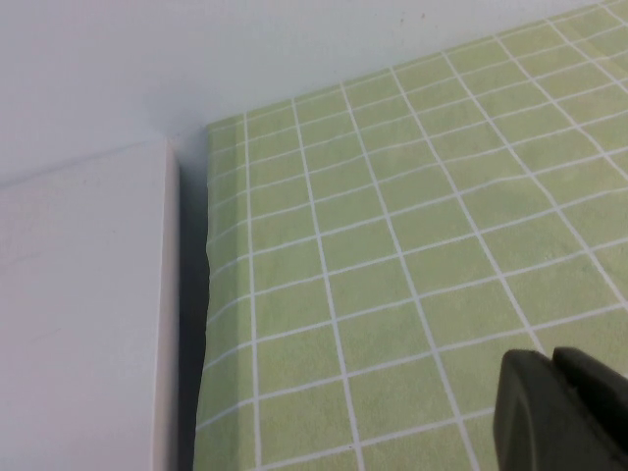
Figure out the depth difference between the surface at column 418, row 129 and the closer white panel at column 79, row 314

2.6 in

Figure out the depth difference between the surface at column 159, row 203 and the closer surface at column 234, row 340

5.8 in

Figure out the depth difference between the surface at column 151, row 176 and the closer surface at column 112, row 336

6.0 in

